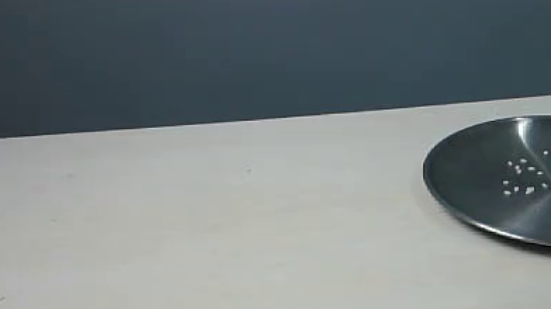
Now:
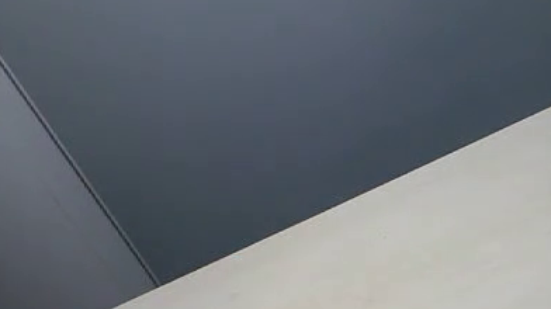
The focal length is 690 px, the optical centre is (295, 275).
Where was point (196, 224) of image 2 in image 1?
[49, 90]
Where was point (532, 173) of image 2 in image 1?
[401, 159]
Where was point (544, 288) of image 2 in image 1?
[381, 266]
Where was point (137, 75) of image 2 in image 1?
out of view
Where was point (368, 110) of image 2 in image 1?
[267, 43]
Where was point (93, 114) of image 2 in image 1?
out of view
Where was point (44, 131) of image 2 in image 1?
out of view
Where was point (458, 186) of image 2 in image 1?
[332, 147]
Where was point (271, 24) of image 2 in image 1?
out of view
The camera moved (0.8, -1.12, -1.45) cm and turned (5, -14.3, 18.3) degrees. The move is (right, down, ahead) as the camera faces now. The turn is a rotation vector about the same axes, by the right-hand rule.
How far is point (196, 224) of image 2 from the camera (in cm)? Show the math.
Same point in image 1: (49, 90)
Lens distortion: small
With the camera's turn undone = (49, 90) rotated by (-5, 14.3, -18.3) degrees = (198, 215)
Shift in y = 215 - 224 = -9 px, too small to triangulate
Depth ≈ 102.2 cm
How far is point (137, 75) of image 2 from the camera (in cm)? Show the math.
Same point in image 1: out of view, so can't triangulate
Depth ≈ 91.5 cm
